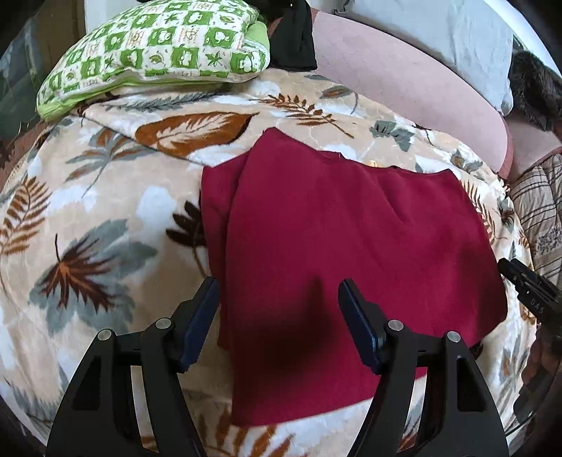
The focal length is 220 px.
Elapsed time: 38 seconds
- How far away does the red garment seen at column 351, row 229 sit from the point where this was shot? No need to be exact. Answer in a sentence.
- The camera is 178 mm from the red garment seen at column 351, row 229.
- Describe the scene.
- A dark red piece of cloth, possibly a garment, lies loosely folded on a bedding-like fabric printed with brown and grey leaves. A green and white patterned pillow sits at the top left, with pink and grey cushion-like items at the top right. Black gripper fingers reach in from the bottom, and another dark gripper shows at the right edge.
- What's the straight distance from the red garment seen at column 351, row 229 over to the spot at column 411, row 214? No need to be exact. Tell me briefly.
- Around 92 mm, point to point.
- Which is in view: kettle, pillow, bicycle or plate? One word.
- Pillow
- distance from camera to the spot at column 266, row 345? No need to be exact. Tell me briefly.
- About 117 mm.
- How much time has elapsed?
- 38 seconds have elapsed.
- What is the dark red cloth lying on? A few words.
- A leaf-patterned blanket
